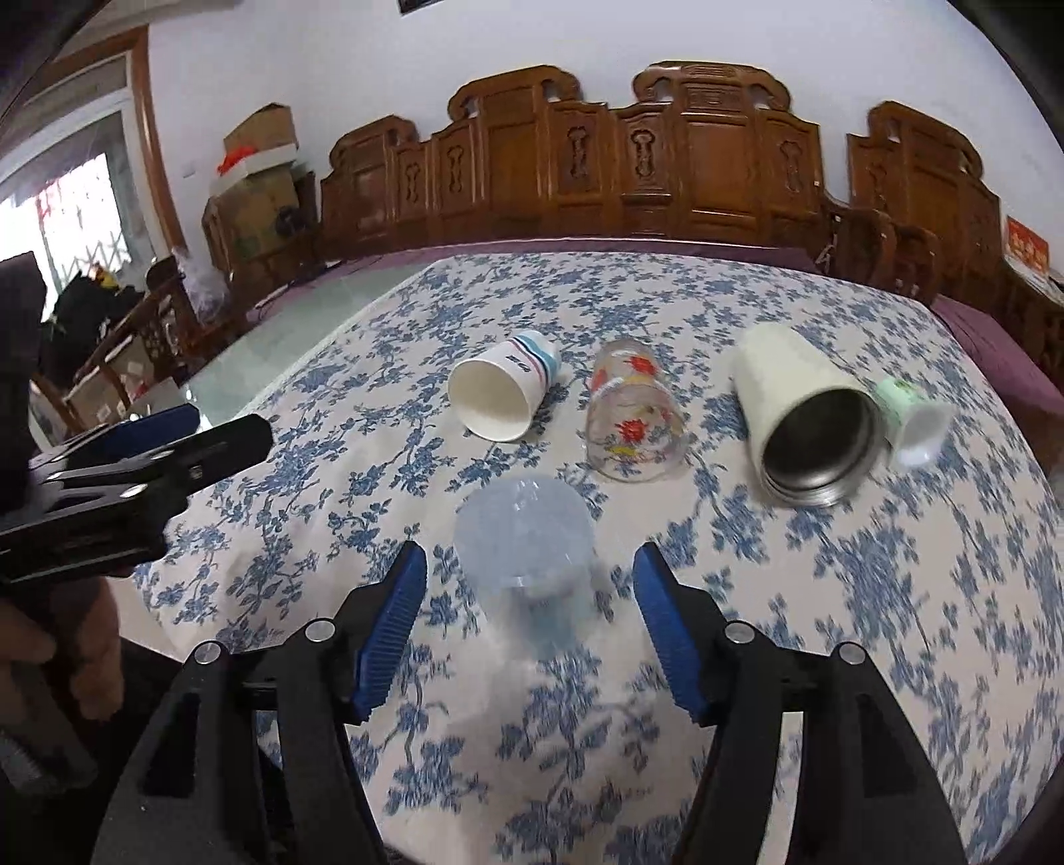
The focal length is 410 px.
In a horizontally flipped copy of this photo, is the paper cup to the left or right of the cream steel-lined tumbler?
right

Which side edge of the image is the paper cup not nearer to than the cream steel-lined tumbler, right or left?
right

